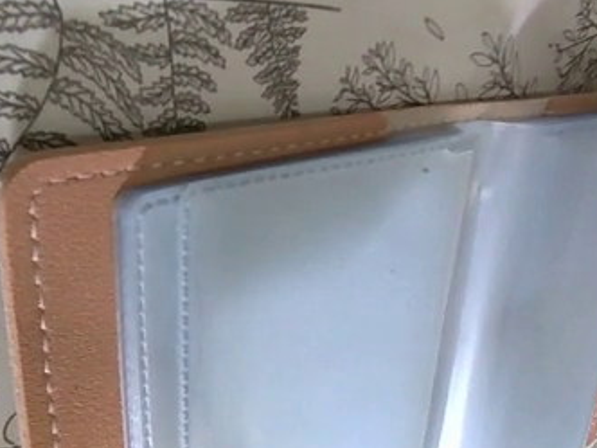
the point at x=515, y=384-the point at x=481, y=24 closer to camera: the point at x=481, y=24
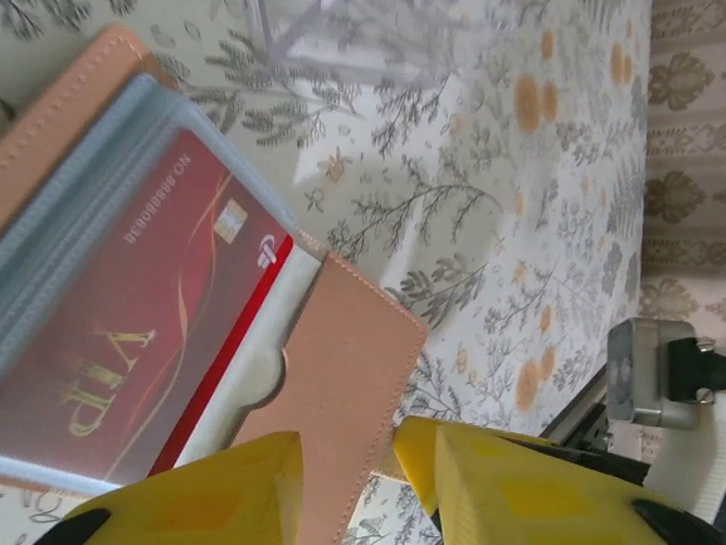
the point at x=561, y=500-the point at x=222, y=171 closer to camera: the point at x=561, y=500
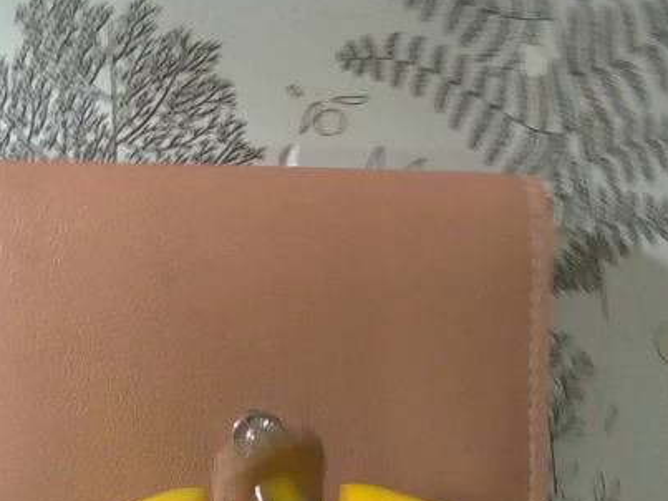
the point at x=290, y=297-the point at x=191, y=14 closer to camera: the point at x=290, y=297
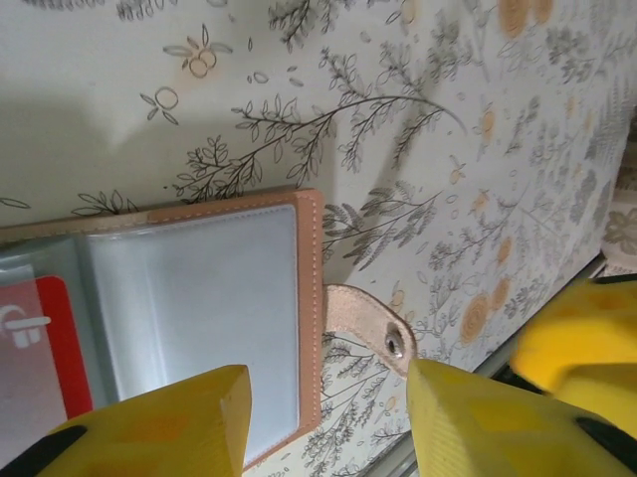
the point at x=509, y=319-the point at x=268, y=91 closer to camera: the point at x=268, y=91
